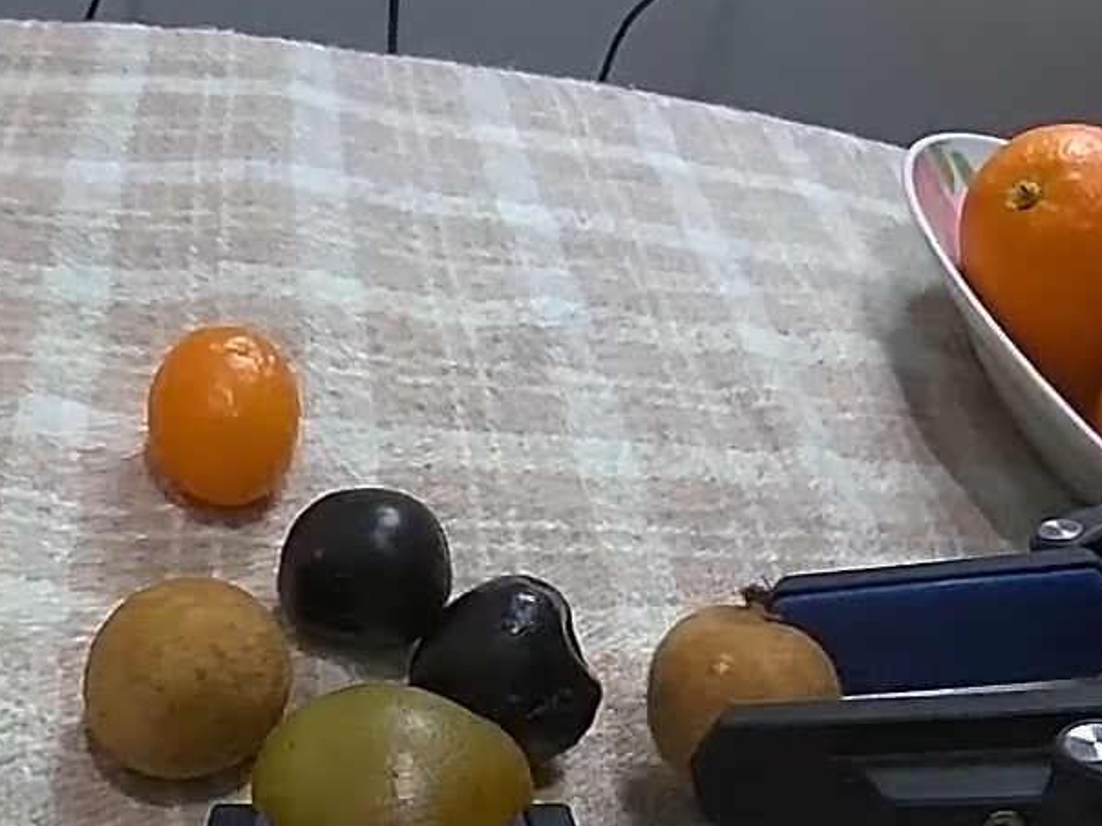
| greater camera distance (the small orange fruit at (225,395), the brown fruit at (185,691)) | The small orange fruit |
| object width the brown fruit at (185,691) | 26 millimetres |
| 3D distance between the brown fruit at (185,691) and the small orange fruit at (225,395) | 53 millimetres |
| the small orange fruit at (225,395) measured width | 23 millimetres |
